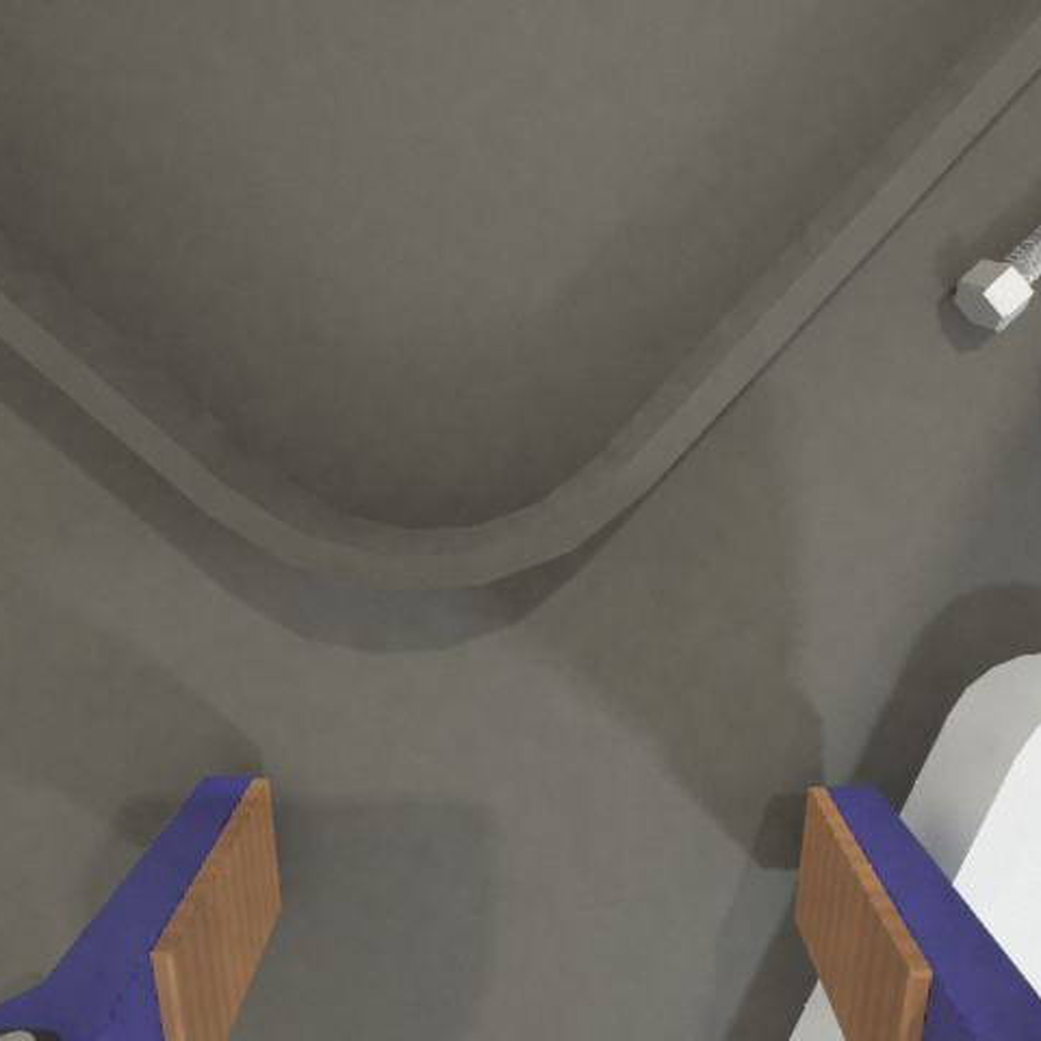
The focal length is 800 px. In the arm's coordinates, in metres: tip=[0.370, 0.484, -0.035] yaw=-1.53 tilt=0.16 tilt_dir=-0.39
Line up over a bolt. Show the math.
Bolt: pixel (1007, 280)
Going straight down, the gripper lands at: (533, 830)
Offset right in the picture ≈ 0.061 m
Offset up in the picture ≈ 0.079 m
Picture right, in the arm's axes = (cos(yaw), sin(yaw)) = (cos(-1.53), sin(-1.53)) = (0.041, -0.999)
Picture up, in the arm's axes = (-sin(yaw), cos(yaw)) = (0.999, 0.041)
Move = offset right · picture right + offset up · picture up = 0.061 · (0.041, -0.999) + 0.079 · (0.999, 0.041) = (0.081, -0.058) m
Goal = tip + move = (0.370, 0.484) + (0.081, -0.058) = (0.451, 0.426) m
Length of the move = √(0.081² + (-0.058)²) = 0.100 m
Lined up before moving (within 0.02 m)? 0.100 ≥ 0.02, so no
